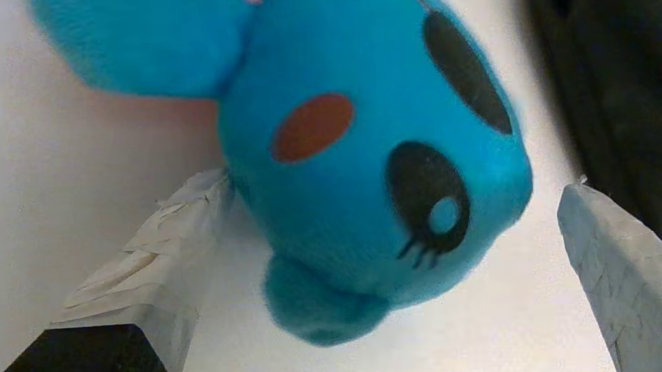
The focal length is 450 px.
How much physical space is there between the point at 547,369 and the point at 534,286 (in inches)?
1.64

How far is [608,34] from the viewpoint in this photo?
0.934 feet

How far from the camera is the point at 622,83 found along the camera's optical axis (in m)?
0.273

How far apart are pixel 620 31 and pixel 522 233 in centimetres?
15.7

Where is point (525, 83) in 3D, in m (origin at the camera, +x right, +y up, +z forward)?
(0.135, 0.071, 0.306)

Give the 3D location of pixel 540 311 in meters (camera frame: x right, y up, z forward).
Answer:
(0.108, -0.065, 0.223)

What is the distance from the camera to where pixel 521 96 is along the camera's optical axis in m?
0.303

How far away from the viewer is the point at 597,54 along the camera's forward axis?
0.284 m

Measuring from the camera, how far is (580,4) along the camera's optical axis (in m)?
0.294

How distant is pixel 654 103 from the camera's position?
0.863 ft

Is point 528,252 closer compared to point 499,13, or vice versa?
point 528,252

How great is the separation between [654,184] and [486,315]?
14.4 cm

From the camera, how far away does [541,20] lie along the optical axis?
31.0 cm

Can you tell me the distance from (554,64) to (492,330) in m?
0.195

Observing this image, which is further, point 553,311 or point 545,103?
point 545,103

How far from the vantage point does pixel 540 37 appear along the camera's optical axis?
0.317 meters

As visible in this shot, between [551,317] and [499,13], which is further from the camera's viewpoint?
[499,13]

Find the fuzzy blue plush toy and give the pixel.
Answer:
(357, 158)
